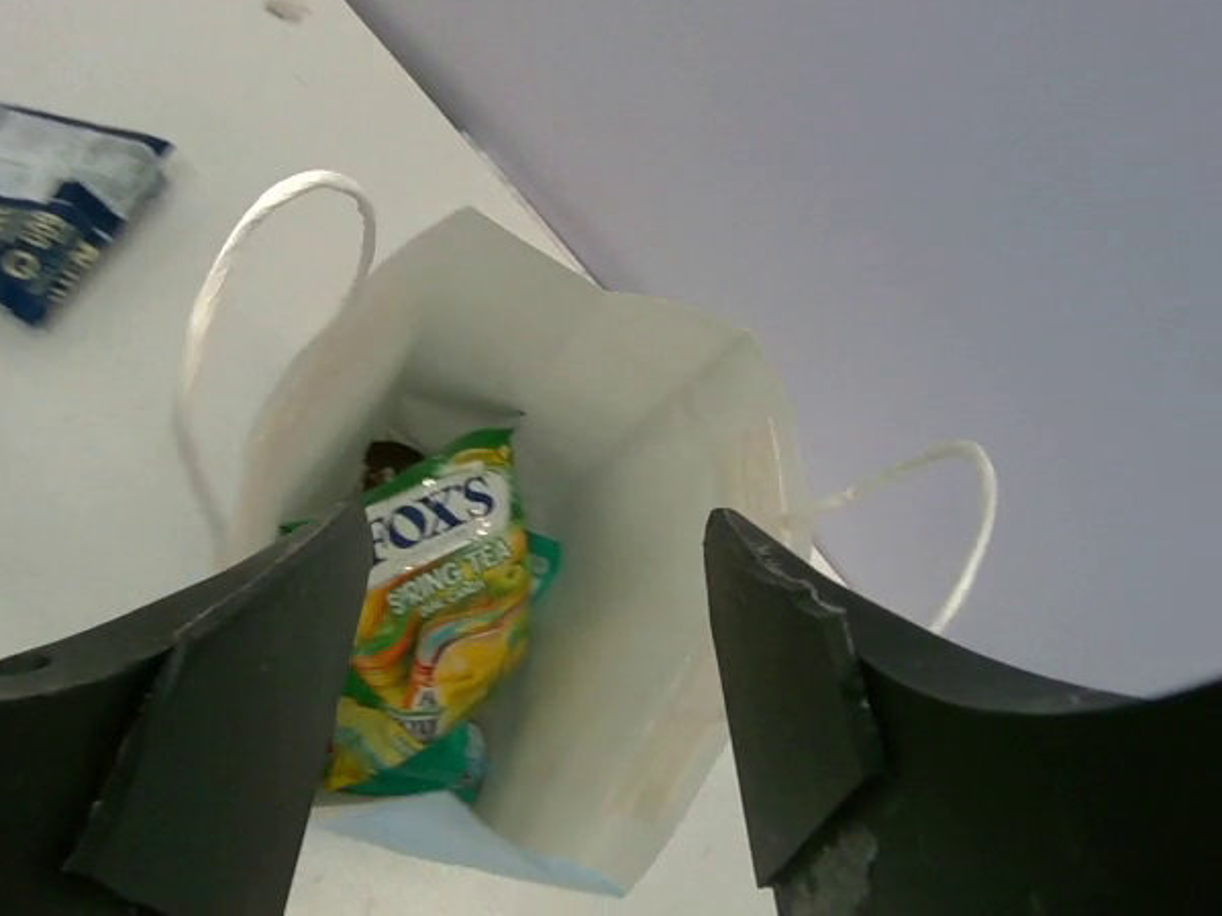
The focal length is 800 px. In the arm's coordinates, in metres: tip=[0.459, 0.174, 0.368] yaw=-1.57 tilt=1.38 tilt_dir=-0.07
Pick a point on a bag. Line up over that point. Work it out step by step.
Bag: at (647, 415)
Spot straight below the gripper: (367, 717)
Error right in the image ≈ 0.097 m
Error up in the image ≈ 0.122 m
Image right, in the arm's axes = (cos(yaw), sin(yaw)) = (cos(-1.57), sin(-1.57)) = (0.001, -1.000)
Image up, in the arm's axes = (-sin(yaw), cos(yaw)) = (1.000, 0.001)
Move = error right * image right + error up * image up = 0.097 * (0.001, -1.000) + 0.122 * (1.000, 0.001) = (0.122, -0.097) m
Goal = tip + move = (0.459, 0.174) + (0.122, -0.097) = (0.581, 0.077) m
Distance to move = sqrt(0.122^2 + (-0.097)^2) = 0.156 m
Lined up already (within 0.02 m)? 0.156 >= 0.02, so no
